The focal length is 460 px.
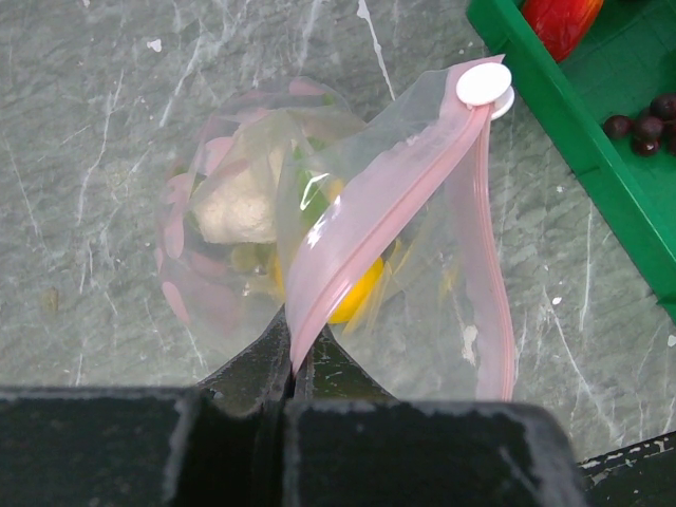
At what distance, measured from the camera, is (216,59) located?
37.7 cm

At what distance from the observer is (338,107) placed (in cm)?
37.2

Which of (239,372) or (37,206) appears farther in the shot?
(37,206)

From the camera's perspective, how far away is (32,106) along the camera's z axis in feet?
1.189

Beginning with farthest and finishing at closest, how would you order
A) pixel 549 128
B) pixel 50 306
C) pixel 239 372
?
1. pixel 549 128
2. pixel 50 306
3. pixel 239 372

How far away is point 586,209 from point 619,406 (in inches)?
6.60

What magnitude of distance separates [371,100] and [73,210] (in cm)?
26.1

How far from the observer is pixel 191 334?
0.362 meters

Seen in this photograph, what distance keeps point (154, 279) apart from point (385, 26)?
28.6cm

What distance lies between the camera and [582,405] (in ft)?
1.259

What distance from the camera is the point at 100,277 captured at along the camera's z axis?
0.359 m

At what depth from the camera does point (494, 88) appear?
0.440 feet

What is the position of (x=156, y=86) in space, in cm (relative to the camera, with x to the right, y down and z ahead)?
(-15.0, -13.8, 37.2)

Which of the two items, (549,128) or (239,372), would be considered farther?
(549,128)

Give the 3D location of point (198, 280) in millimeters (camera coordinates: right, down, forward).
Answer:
(-111, 21, 356)

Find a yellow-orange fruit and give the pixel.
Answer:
[354, 299]

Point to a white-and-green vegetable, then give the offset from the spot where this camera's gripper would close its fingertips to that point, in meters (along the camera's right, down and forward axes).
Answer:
(241,203), offset (-0.049, -0.049, 0.133)

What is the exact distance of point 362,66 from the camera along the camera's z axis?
1.268ft

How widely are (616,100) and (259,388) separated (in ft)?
1.433
